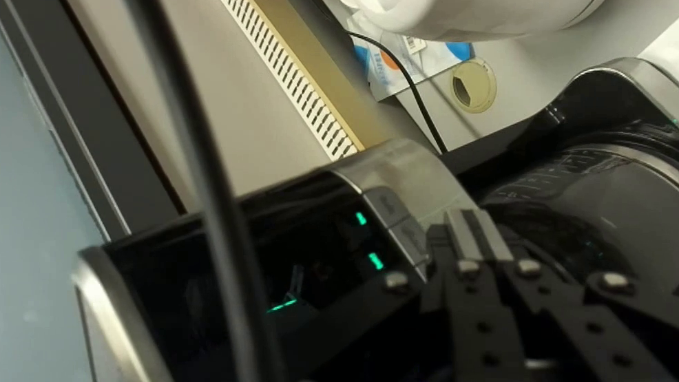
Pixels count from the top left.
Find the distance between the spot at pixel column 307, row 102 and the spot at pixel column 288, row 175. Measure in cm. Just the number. 10.0
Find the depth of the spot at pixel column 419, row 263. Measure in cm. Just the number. 16.6
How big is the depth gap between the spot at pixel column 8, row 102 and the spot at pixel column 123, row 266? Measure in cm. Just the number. 51.0
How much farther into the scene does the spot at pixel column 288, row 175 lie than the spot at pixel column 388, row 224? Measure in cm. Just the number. 46.4
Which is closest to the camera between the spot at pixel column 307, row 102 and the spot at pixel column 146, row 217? spot at pixel column 146, row 217
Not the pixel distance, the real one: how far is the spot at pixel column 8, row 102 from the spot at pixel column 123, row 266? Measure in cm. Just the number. 63.1
